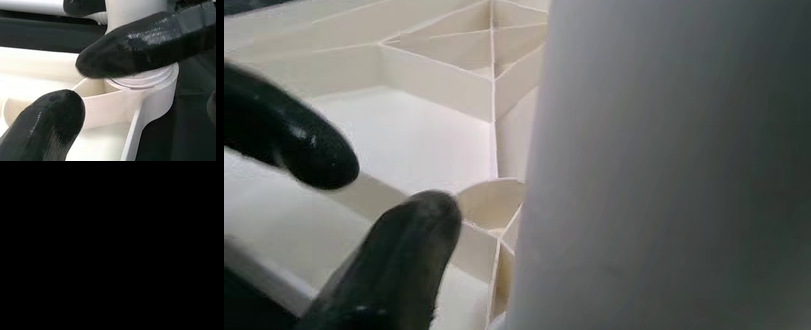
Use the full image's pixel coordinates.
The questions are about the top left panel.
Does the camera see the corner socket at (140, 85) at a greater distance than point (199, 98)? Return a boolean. False
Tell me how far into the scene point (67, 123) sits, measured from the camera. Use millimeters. Maybe 86 millimeters.
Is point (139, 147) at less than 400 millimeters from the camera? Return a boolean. True
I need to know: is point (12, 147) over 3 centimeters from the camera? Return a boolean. True
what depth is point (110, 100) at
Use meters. It's about 0.164 meters away.
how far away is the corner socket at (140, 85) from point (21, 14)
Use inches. 9.5 inches
